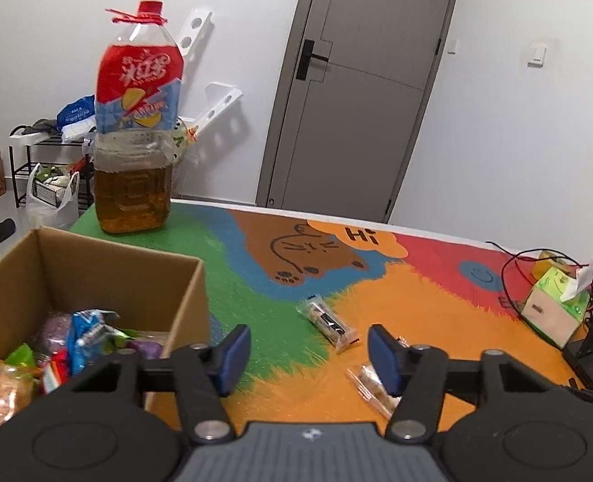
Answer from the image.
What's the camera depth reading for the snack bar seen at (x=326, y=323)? 31.7 centimeters
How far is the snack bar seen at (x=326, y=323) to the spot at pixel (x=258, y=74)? 167.5 centimeters
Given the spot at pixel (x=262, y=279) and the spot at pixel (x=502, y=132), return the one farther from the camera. The spot at pixel (x=502, y=132)
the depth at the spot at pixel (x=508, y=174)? 112.9 centimeters
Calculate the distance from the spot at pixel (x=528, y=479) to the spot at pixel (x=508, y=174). 139.1 centimeters
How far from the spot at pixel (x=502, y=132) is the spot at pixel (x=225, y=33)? 144.1 centimeters
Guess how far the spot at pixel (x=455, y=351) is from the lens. 33.6 centimeters
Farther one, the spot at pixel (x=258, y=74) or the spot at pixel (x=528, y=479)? The spot at pixel (x=258, y=74)
